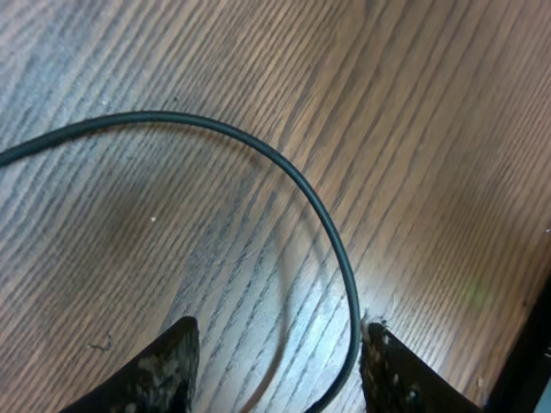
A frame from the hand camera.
Question: So which is further, the spot at pixel <119, 273> or the spot at pixel <418, 199>?
Answer: The spot at pixel <418, 199>.

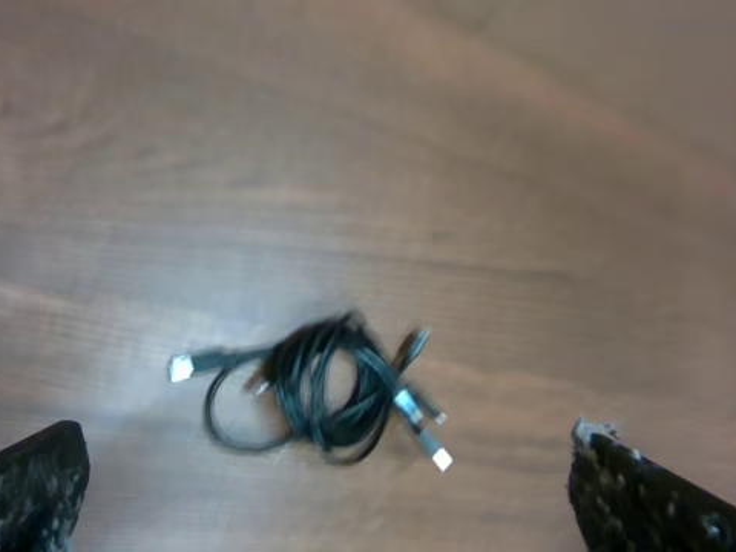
Question: So which is further, the spot at pixel <287, 358> or the spot at pixel <488, 436>?
Answer: The spot at pixel <488, 436>.

